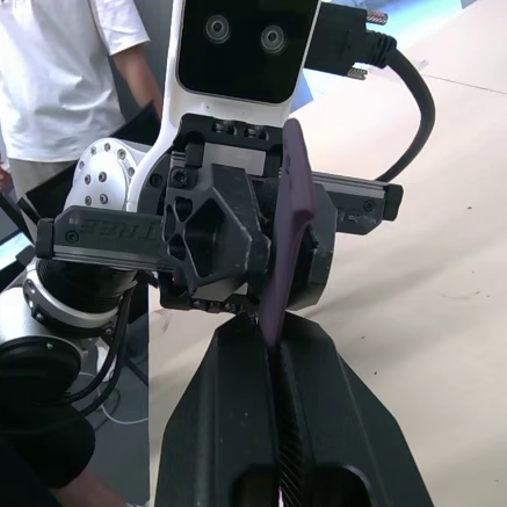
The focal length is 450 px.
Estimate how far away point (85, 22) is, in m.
1.122
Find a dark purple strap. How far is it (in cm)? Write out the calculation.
Pixel: (290, 222)
Edges: (275, 344), (303, 140)
Size in pixels = √((303 - 275)² + (344 - 140)²) = 206 px
Physical size ≈ 3.6 cm
Distance from the camera = focal length · physical size / size in pixels = 450 · 3.6 / 206 = 7.9 cm
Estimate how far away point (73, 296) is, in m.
0.292
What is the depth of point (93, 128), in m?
1.242
